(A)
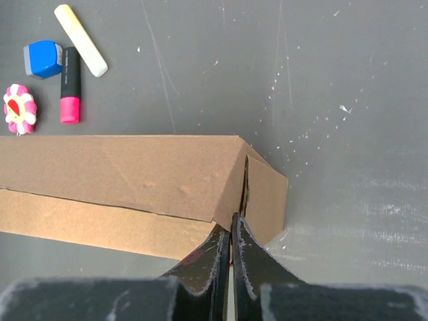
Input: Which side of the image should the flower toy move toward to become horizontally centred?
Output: right
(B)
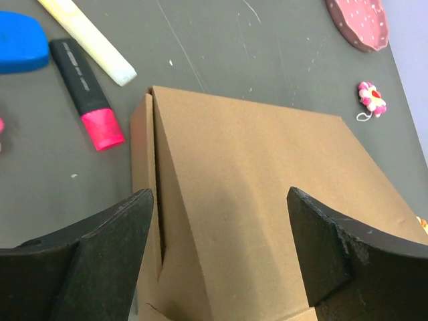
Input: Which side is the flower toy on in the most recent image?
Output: right
